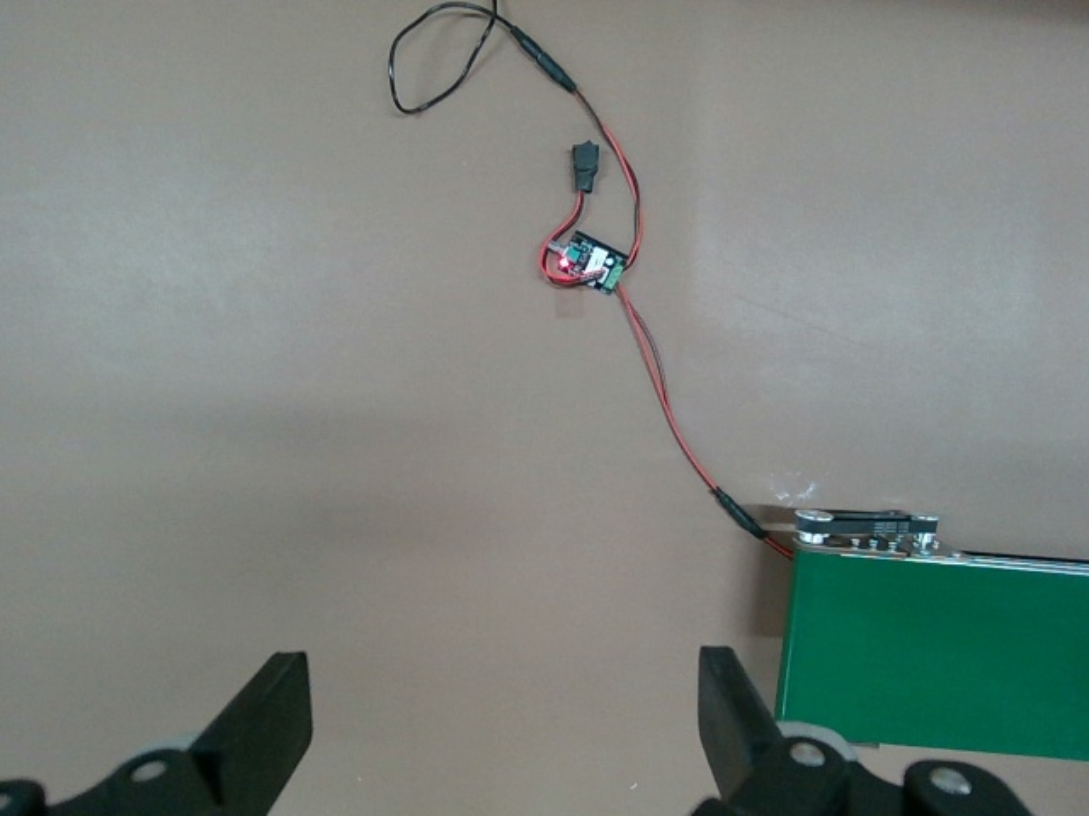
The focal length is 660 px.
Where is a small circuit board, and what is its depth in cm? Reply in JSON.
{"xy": [584, 255], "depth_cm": 53.5}
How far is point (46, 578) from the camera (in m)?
0.586
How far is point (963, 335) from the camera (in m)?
0.543
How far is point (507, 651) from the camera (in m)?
0.583
